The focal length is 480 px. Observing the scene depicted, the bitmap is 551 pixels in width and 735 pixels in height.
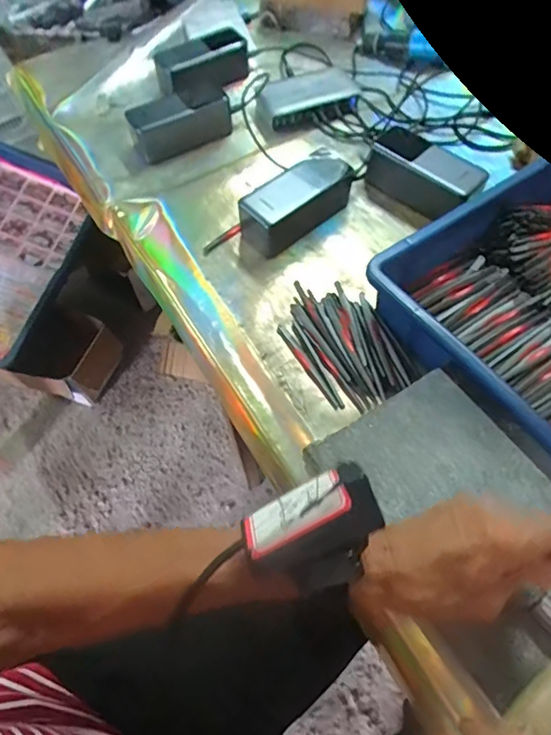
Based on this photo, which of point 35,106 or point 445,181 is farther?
point 35,106

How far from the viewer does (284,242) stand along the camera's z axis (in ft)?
1.724

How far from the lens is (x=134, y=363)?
108.7cm

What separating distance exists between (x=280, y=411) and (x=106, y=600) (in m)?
0.235

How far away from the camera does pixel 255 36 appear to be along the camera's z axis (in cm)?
76.0

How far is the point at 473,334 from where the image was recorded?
1.454 feet

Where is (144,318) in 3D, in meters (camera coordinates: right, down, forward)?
(-0.295, -0.112, 1.088)

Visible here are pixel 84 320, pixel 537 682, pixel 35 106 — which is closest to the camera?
pixel 537 682

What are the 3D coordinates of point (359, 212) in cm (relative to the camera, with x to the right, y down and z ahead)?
(9.7, -17.8, 55.3)

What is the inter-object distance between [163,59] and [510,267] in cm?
51.6

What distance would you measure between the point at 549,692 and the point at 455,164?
18.74 inches

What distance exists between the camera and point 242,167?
611mm

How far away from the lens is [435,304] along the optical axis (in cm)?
46.1

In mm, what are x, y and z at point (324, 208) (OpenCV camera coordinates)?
(54, -175, 531)

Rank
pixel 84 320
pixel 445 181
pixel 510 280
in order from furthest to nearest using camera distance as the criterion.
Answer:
pixel 84 320
pixel 445 181
pixel 510 280

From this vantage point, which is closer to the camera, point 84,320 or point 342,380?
point 342,380

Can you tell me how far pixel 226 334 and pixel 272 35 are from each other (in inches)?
23.00

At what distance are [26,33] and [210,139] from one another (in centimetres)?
35.7

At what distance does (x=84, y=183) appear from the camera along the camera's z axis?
642 mm

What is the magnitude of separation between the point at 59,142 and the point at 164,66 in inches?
6.75

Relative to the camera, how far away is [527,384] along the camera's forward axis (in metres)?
0.415

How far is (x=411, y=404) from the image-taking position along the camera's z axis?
0.385 meters

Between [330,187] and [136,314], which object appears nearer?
[330,187]
